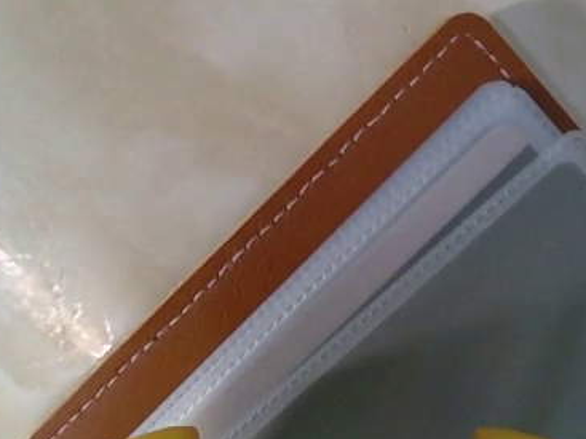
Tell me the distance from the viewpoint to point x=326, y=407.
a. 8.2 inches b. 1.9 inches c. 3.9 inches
c. 3.9 inches

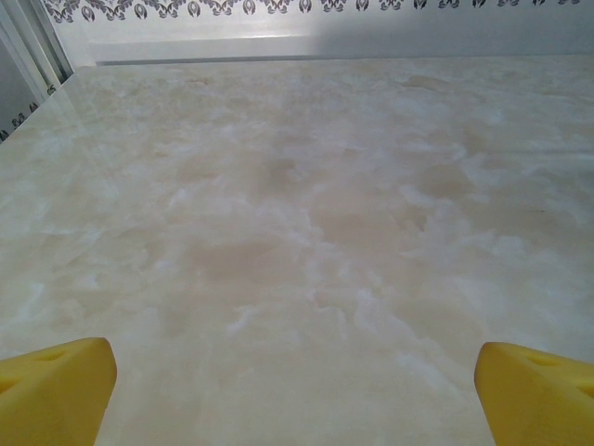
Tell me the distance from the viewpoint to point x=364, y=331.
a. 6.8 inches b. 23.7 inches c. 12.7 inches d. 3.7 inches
a. 6.8 inches

